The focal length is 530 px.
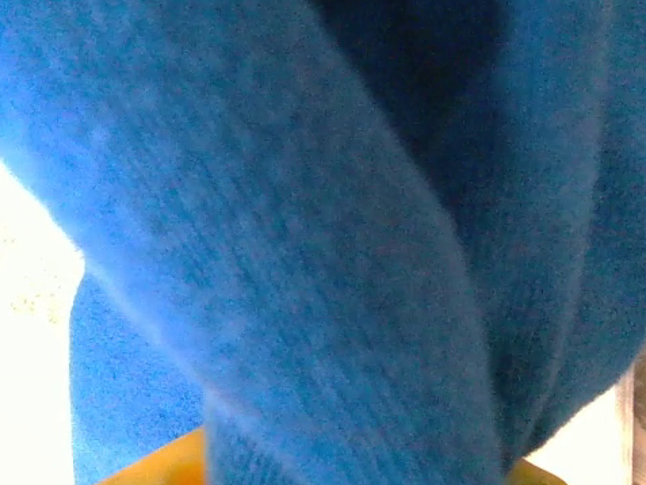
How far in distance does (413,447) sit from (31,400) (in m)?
0.246

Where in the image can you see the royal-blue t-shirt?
[325,243]

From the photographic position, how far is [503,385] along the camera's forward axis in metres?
0.068

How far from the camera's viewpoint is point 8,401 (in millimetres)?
245

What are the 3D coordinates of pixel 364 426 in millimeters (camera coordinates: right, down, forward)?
(4, 19, 54)

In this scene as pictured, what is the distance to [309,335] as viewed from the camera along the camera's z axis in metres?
0.053

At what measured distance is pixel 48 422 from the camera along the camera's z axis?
245 mm

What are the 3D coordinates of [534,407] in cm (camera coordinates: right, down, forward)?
(2.7, 2.1, 6.9)

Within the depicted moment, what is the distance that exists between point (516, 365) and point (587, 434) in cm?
22.8

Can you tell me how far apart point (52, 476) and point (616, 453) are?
269 millimetres

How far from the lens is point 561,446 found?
0.255 meters

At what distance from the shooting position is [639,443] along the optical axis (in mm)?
260

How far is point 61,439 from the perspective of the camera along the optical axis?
0.245 m

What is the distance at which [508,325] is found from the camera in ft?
0.227

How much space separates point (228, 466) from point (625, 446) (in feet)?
0.870
